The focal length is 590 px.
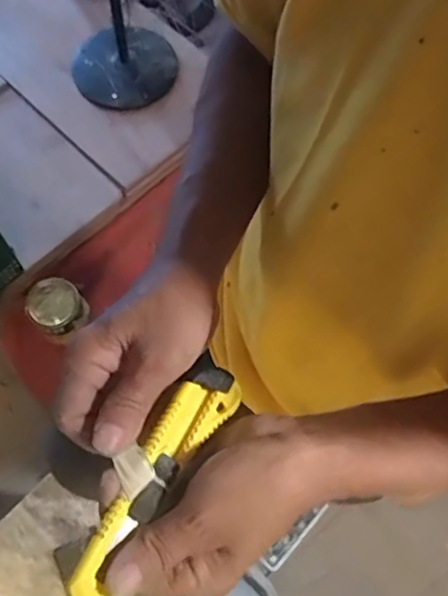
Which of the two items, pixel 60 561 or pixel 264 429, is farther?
pixel 60 561

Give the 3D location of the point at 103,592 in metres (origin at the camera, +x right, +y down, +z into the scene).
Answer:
(-0.060, 0.145, 0.287)

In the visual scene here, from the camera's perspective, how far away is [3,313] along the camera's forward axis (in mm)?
1894

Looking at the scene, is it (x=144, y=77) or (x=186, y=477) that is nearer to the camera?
(x=186, y=477)

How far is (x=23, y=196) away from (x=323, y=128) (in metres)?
2.011

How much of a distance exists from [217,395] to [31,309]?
1583mm

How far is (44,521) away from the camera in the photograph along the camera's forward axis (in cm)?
89.6

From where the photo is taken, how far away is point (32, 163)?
2189 mm

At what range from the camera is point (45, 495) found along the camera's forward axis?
91.1 cm

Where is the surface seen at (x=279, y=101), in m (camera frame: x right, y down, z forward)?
(0.032, -0.115, 0.345)

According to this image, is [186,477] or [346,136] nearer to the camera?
[346,136]

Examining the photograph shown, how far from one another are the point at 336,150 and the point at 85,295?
6.079ft

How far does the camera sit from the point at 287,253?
1.232ft

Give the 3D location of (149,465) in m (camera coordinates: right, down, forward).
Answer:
(-0.040, 0.090, 0.313)

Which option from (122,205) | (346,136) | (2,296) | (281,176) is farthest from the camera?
(122,205)

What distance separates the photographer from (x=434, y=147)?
246 mm

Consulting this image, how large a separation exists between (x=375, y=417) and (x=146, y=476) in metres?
0.135

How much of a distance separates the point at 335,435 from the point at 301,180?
142 millimetres

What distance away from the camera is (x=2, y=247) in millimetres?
1743

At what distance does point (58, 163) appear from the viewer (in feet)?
7.352

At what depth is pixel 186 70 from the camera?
2276mm

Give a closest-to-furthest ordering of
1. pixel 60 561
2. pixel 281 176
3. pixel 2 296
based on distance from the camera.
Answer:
pixel 281 176 → pixel 60 561 → pixel 2 296

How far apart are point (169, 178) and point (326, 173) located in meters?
1.947
